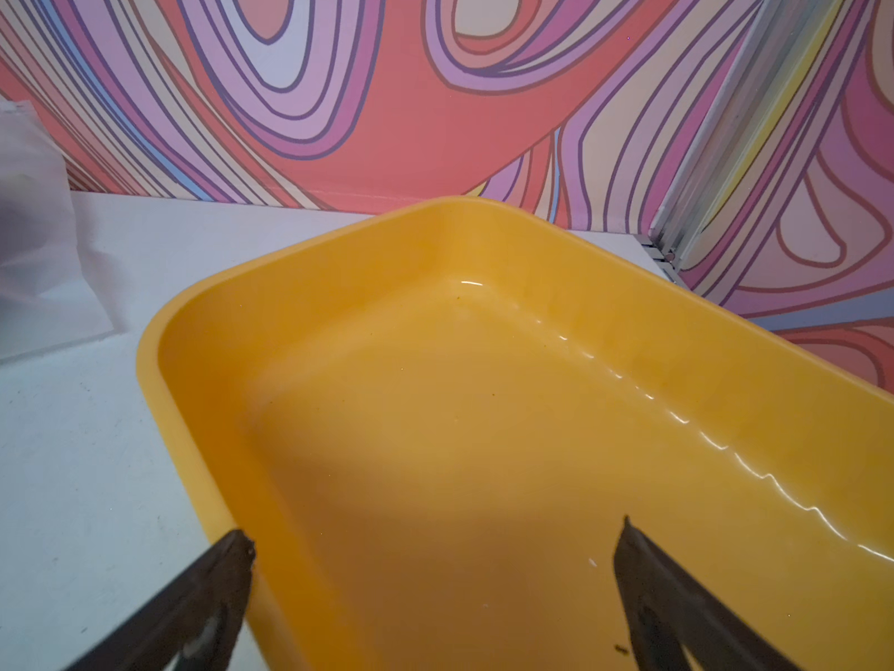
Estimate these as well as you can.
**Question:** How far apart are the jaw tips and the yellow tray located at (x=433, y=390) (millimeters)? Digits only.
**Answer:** 143

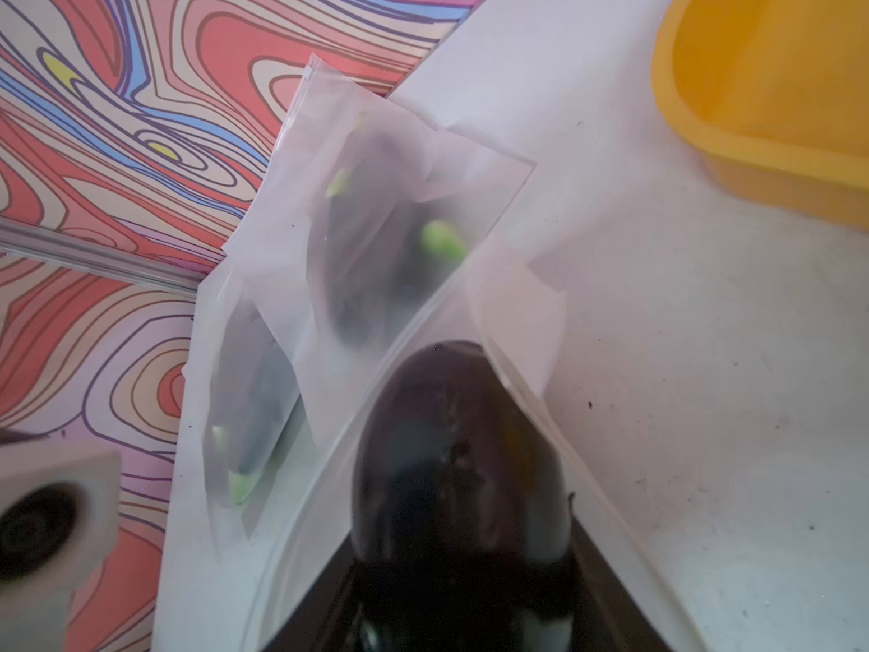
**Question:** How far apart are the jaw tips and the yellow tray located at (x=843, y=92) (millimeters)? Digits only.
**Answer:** 229

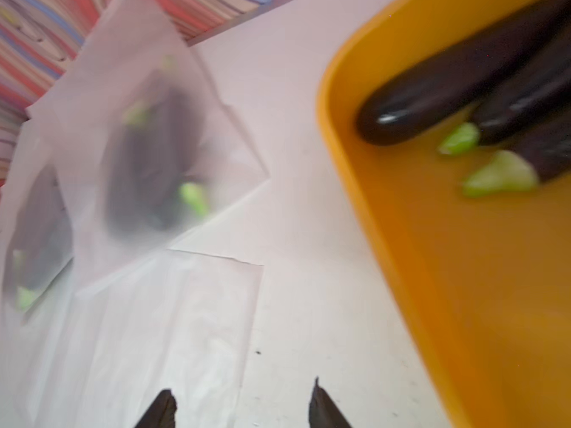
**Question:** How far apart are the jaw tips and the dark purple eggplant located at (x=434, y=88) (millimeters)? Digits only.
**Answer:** 217

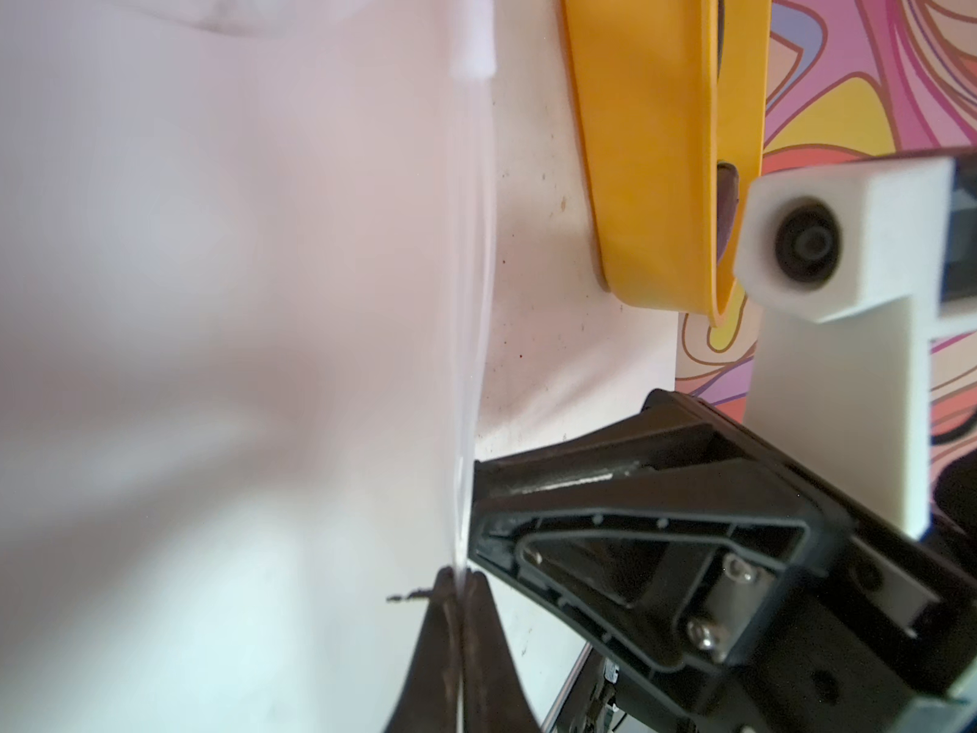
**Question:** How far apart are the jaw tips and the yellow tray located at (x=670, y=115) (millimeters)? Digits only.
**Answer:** 220

